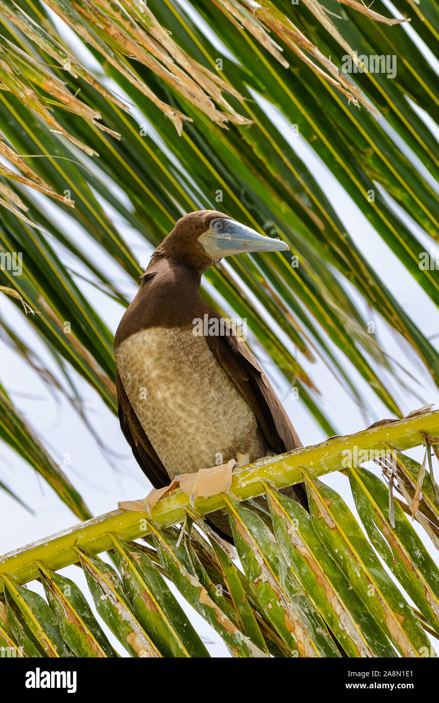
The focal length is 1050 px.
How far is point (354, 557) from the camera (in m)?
0.898
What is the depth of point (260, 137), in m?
1.073
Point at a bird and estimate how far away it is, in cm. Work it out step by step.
Position in the image: (193, 367)
Opposite edges: (182, 218), (221, 535)
Size in pixels = sqrt((221 - 182)^2 + (535 - 218)^2) = 319 px
Real size ≈ 38.0 cm
Distance from the camera = focal length * real size / size in pixels = 1050 * 38.0 / 319 = 125.1 cm
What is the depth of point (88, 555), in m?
0.988
